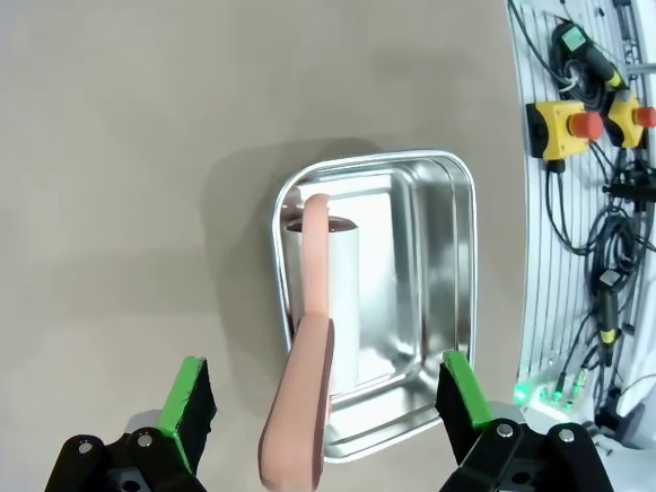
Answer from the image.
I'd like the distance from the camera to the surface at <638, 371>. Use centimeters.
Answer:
The surface at <638, 371> sits about 76.5cm away.
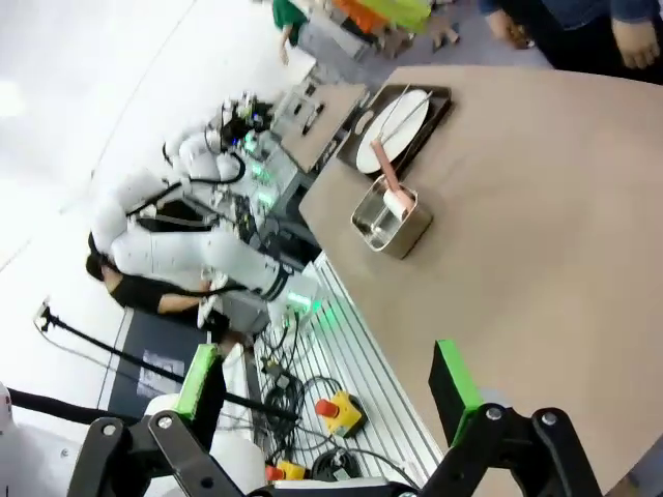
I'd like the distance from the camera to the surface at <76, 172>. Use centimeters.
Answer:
The surface at <76, 172> sits about 400.5cm away.
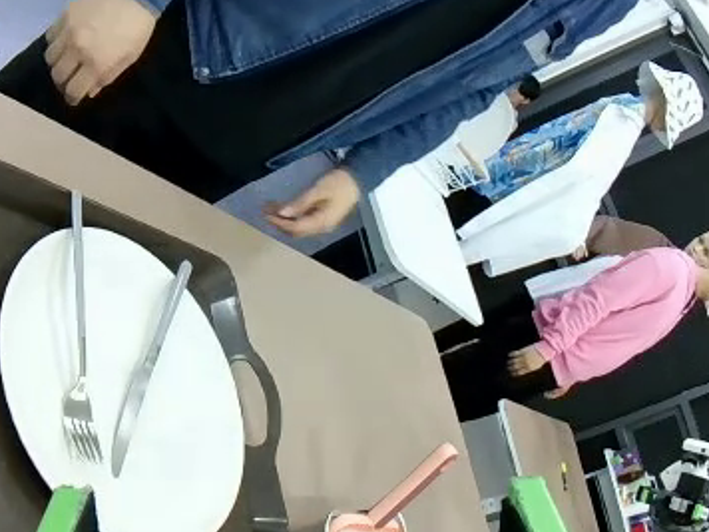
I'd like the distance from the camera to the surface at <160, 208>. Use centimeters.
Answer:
The surface at <160, 208> sits about 67.9cm away.
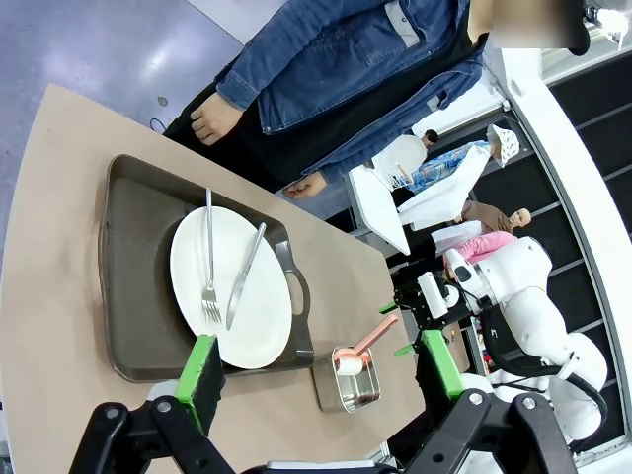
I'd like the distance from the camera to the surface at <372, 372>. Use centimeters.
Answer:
The surface at <372, 372> sits about 74.7cm away.
